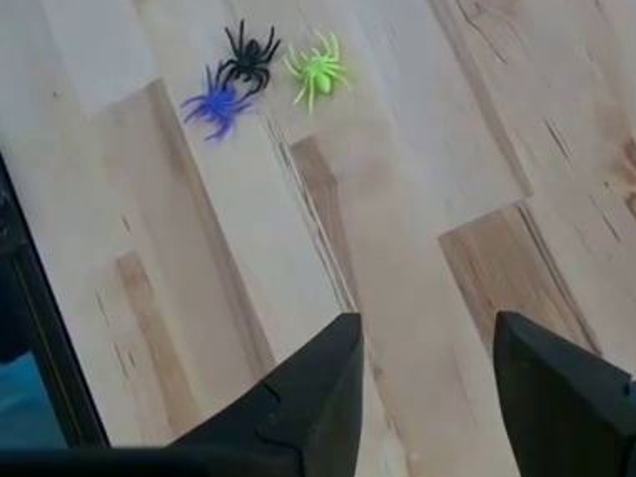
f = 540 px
Could you estimate how far the spot at (199,261) is from the camera, in centimetres? No need to be exact. Spell it out. Answer: twenty-six centimetres
how far away is the spot at (596,110) from the camera in this shot
Report lengths in centimetres. No need to be exact. Spell it out. Answer: twenty-one centimetres
Between the spot at (40,199) and the spot at (566,426), which is further from where the shot was taken? Answer: the spot at (40,199)
